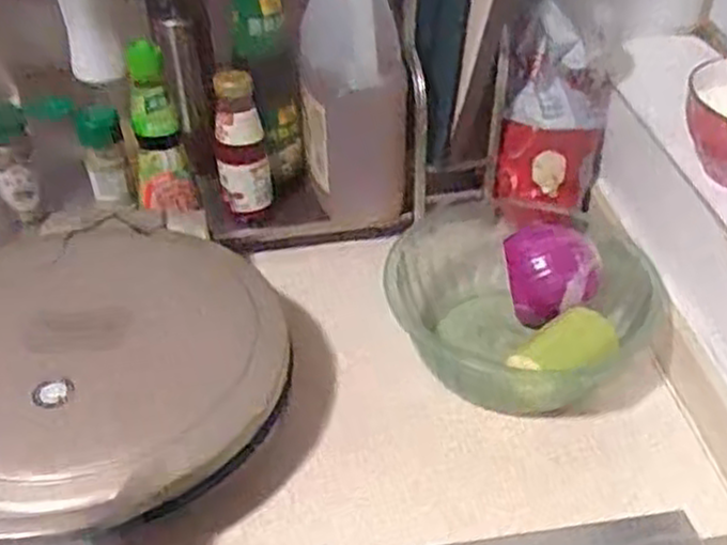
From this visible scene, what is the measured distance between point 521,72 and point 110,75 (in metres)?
0.363

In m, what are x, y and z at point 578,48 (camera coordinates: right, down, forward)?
(0.190, -0.196, 0.730)

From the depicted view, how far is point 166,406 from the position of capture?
52.9 centimetres

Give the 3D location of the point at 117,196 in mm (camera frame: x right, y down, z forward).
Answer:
(-220, -68, 768)

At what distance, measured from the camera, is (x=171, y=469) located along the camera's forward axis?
502 millimetres

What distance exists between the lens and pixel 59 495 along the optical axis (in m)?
0.484

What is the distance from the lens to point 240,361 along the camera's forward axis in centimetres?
55.4

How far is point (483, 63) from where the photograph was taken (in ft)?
2.442

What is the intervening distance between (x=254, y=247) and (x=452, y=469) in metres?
0.295

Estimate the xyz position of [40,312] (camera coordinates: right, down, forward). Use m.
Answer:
(-0.227, 0.029, 0.604)

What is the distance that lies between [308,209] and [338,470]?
0.269m

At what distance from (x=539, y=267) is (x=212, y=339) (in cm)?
27.1

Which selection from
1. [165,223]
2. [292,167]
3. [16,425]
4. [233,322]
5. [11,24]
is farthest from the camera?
[11,24]

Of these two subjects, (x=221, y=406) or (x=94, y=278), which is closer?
(x=221, y=406)

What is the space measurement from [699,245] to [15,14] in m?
0.757

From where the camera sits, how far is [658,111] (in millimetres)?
764

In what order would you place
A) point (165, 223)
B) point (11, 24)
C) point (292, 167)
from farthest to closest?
1. point (11, 24)
2. point (292, 167)
3. point (165, 223)

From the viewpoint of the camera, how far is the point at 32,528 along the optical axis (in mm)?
444

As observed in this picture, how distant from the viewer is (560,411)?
0.648 metres

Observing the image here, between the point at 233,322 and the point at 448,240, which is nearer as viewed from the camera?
the point at 233,322

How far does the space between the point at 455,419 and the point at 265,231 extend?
26.0 cm

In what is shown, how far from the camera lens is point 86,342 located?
1.841 feet

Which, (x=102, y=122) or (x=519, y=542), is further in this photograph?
(x=102, y=122)
